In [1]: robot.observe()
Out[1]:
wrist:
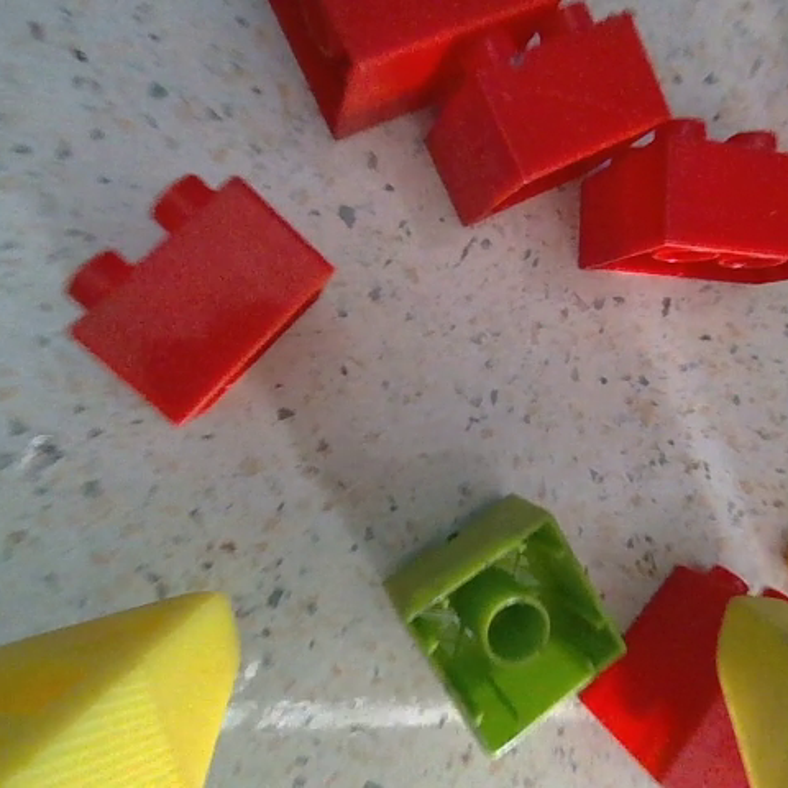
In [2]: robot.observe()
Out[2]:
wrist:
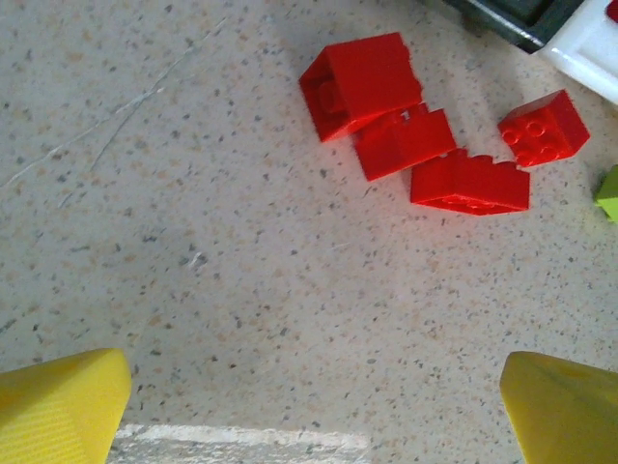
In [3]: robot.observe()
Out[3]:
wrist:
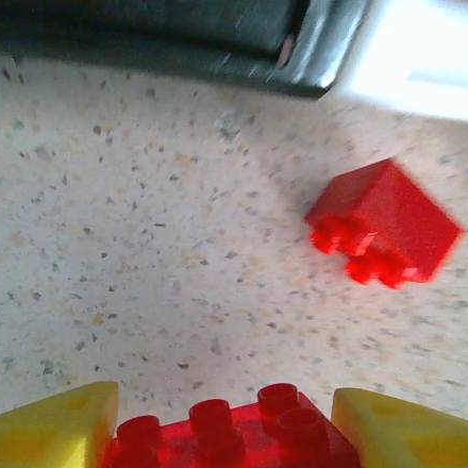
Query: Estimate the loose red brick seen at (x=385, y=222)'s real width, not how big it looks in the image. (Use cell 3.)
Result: around 0.043 metres
